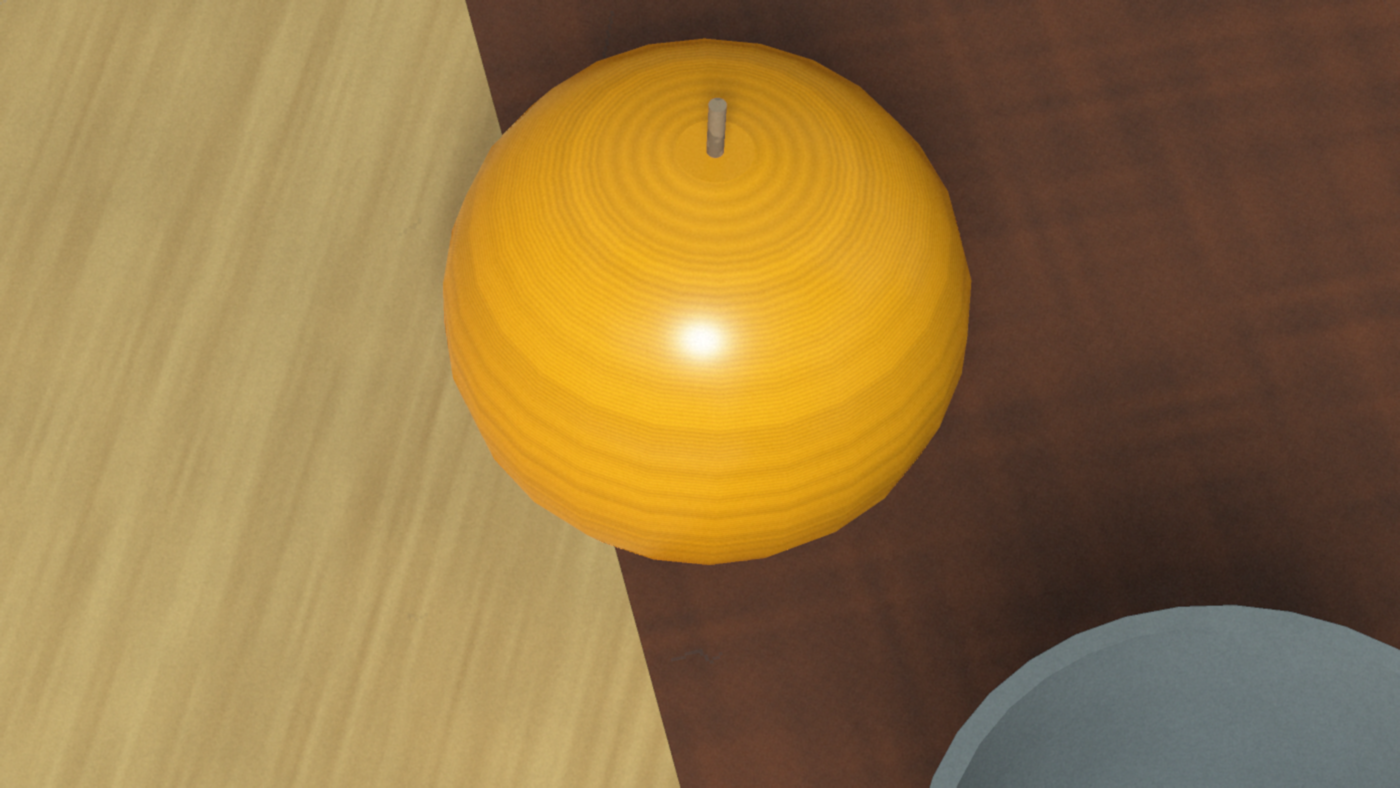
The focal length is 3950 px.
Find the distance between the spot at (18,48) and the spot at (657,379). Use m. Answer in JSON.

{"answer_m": 0.161}

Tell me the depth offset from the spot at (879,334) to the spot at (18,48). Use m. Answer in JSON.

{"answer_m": 0.100}

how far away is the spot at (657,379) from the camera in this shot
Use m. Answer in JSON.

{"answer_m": 0.547}

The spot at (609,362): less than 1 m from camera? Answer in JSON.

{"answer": true}

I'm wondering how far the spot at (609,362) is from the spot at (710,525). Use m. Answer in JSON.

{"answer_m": 0.030}

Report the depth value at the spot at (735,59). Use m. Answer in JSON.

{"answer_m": 0.570}

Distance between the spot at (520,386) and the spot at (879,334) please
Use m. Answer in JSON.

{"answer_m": 0.051}

